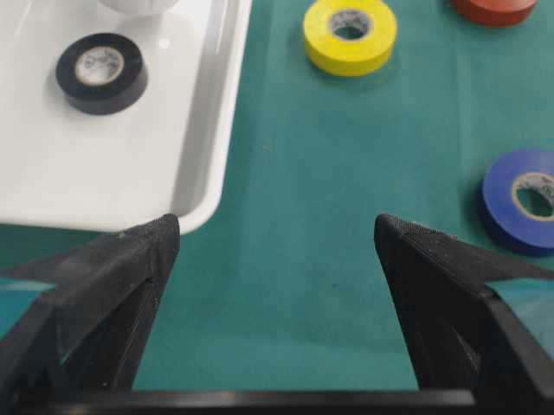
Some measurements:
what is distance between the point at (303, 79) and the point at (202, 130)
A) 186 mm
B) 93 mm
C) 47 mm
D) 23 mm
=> B)
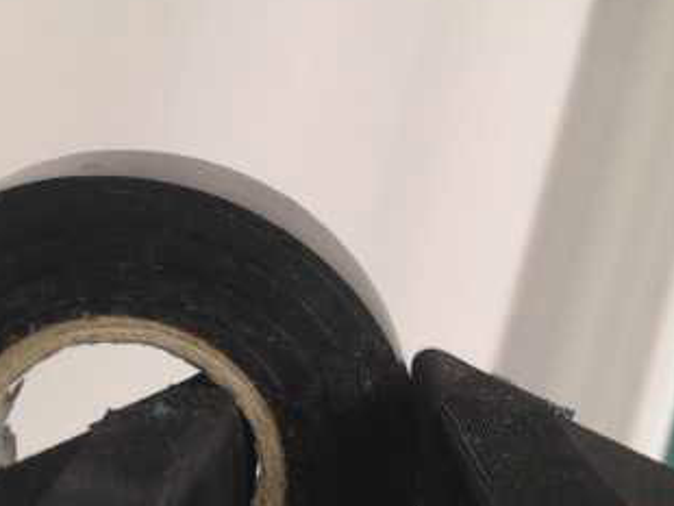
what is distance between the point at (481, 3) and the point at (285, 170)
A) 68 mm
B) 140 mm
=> A)
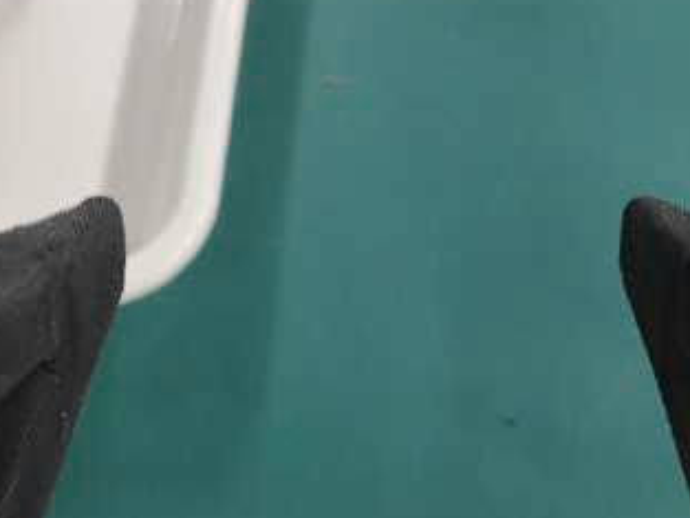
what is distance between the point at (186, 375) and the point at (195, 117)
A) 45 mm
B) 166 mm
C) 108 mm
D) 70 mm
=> D)
